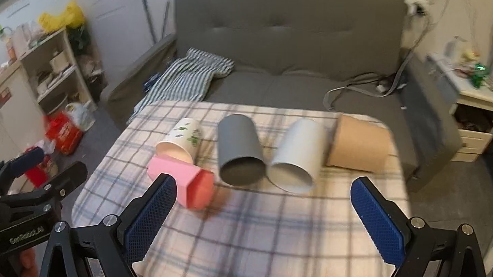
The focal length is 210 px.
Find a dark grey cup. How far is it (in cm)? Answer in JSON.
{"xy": [239, 151], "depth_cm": 27.7}
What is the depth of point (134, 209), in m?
0.069
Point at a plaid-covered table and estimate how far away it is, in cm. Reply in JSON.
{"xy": [251, 231], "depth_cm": 25.2}
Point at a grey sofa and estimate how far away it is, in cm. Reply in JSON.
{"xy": [292, 47], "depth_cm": 90.5}
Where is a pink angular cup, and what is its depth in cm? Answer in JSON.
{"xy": [183, 182], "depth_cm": 24.8}
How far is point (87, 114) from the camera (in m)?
1.222
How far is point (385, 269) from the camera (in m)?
0.183
